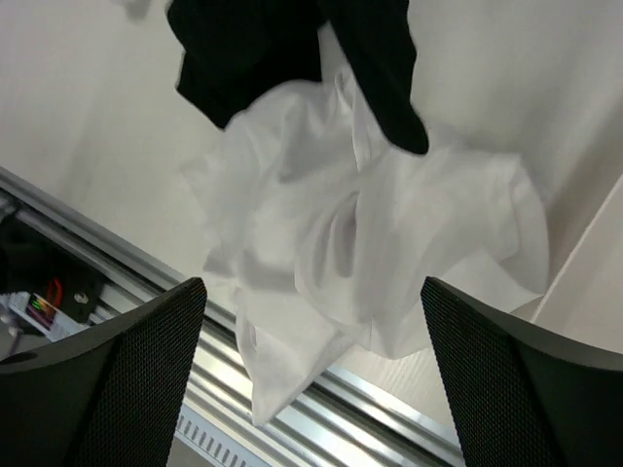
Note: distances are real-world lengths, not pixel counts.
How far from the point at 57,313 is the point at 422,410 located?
46.7cm

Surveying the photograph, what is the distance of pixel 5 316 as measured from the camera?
1.719 ft

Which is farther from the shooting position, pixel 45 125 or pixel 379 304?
pixel 45 125

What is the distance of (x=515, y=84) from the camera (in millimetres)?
336

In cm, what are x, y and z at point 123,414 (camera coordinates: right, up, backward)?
(-4.5, -4.2, -8.9)

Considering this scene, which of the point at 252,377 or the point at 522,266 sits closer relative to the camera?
the point at 522,266

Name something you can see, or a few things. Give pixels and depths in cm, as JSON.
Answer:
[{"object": "shirt", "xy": [370, 224], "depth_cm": 29.6}]

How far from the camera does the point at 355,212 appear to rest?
0.308 metres

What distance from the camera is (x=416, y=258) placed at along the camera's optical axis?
0.306 meters

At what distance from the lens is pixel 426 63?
360 millimetres

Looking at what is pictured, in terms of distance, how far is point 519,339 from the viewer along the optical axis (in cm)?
8.6

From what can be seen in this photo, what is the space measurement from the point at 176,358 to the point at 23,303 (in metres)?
0.536

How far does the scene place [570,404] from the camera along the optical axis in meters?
0.064

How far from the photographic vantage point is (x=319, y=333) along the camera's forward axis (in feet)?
1.097

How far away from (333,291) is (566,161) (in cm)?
23.0

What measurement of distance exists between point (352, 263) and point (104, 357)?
21.5 centimetres

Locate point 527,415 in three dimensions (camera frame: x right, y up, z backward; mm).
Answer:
(43, -36, -77)

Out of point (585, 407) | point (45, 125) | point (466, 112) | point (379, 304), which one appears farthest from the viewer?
point (45, 125)
